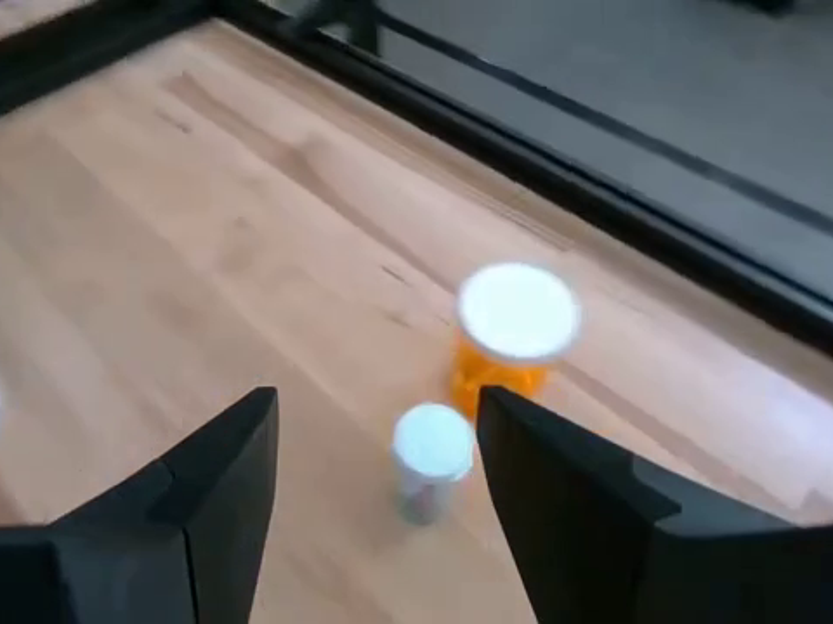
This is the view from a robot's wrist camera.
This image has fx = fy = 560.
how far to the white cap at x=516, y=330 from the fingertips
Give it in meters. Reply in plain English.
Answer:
Straight-line range from the fingertips to the white cap at x=516, y=330: 0.113 m.
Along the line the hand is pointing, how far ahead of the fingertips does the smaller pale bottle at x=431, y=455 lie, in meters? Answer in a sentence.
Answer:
The along-axis distance from the fingertips to the smaller pale bottle at x=431, y=455 works out to 0.062 m.
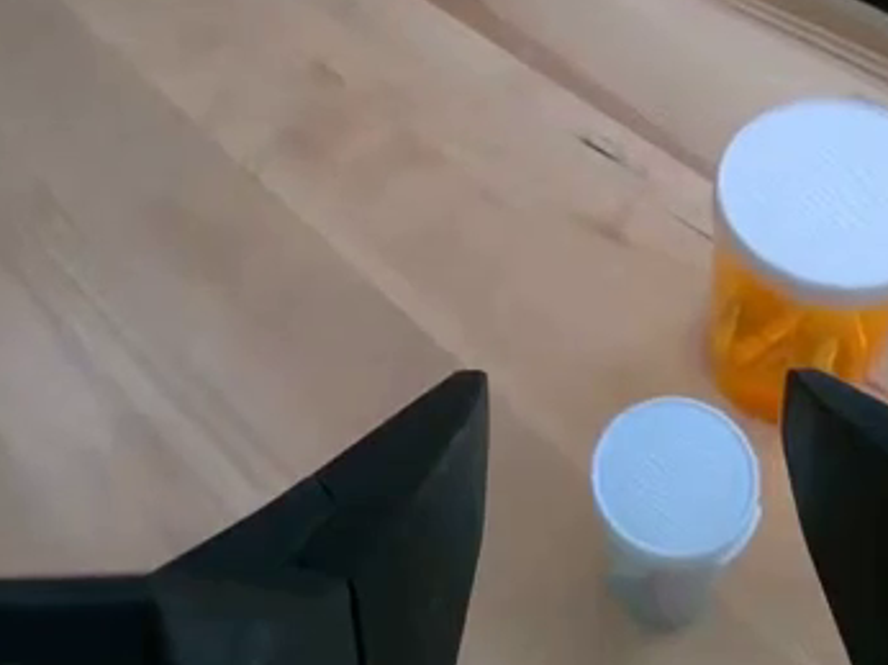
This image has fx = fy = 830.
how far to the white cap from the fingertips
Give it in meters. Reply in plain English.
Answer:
Straight-line range from the fingertips to the white cap: 0.053 m.
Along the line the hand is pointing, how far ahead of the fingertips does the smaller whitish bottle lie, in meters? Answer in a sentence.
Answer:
The along-axis distance from the fingertips to the smaller whitish bottle works out to 0.011 m.
